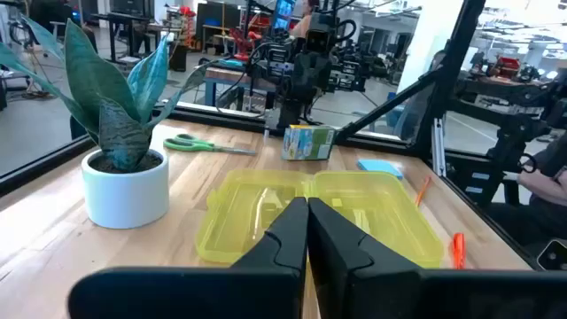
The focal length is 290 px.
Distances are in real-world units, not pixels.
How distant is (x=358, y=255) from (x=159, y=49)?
0.39 m

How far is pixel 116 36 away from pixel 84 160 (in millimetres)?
4894

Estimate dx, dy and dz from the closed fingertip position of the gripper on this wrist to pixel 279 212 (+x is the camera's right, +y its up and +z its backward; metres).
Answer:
(-0.019, -0.057, -0.326)

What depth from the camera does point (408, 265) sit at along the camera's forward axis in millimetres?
60

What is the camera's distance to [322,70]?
1.919 ft

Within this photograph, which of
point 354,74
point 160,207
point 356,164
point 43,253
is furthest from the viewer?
point 356,164

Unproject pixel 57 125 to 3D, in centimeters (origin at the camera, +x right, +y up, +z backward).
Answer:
(-201.5, 32.3, -250.5)

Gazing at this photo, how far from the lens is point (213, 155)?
59.1cm

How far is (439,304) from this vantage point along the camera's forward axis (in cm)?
3.6

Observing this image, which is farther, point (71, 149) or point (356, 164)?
point (356, 164)

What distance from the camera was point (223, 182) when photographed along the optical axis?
0.48 metres

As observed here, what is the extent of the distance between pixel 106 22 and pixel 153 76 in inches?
195.22

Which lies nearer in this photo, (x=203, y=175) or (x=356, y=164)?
(x=203, y=175)

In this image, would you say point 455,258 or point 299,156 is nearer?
point 455,258

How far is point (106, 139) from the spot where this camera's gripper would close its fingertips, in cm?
29.0

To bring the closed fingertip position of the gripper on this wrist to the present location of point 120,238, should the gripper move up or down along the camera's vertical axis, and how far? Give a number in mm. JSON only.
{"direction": "down", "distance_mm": 70}

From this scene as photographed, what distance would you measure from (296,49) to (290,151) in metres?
0.22

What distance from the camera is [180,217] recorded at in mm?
386

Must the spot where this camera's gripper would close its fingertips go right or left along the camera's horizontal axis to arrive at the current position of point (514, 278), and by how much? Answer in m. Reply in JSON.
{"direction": "right", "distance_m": 0.018}

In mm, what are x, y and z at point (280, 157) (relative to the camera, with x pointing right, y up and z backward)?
(-11, 10, -634)

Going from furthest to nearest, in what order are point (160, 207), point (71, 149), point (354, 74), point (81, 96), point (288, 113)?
1. point (288, 113)
2. point (354, 74)
3. point (71, 149)
4. point (160, 207)
5. point (81, 96)

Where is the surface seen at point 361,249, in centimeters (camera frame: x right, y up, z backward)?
(1.7, -2.0, -6.6)

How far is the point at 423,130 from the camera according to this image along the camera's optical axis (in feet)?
2.40

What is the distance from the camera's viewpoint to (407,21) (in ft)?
12.78

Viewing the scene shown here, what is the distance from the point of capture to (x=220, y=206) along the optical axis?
0.42 meters

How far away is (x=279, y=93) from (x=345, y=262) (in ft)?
2.21

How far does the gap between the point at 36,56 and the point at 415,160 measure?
15.225 ft
